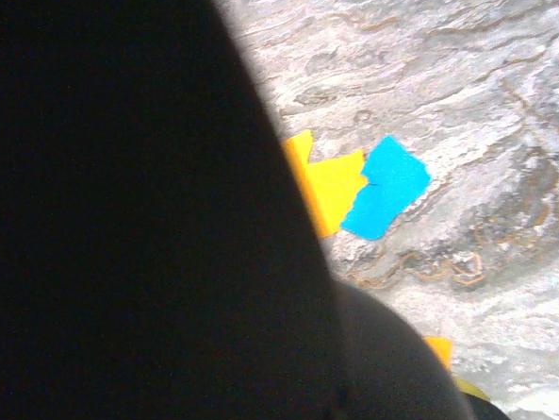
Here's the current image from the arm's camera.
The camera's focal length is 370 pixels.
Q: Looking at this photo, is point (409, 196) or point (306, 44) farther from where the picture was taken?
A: point (306, 44)
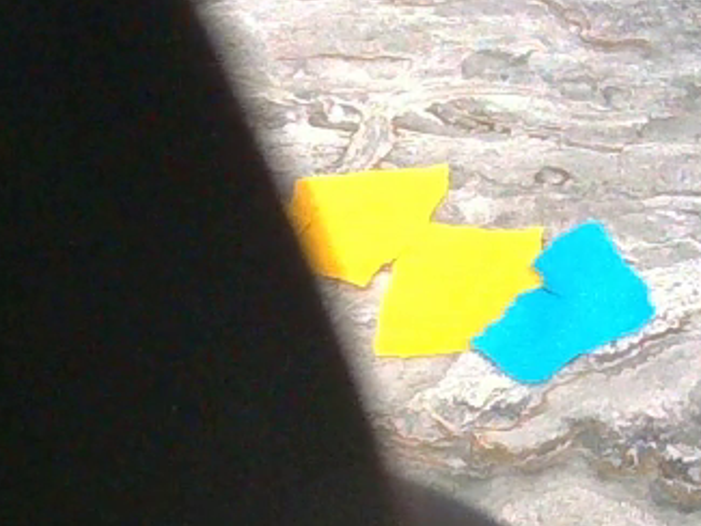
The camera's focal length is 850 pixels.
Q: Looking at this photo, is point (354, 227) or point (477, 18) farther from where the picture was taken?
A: point (477, 18)
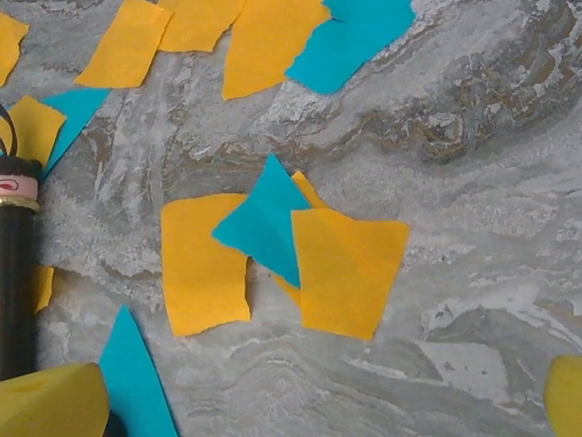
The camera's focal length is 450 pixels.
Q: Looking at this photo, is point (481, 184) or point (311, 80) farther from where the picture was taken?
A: point (311, 80)
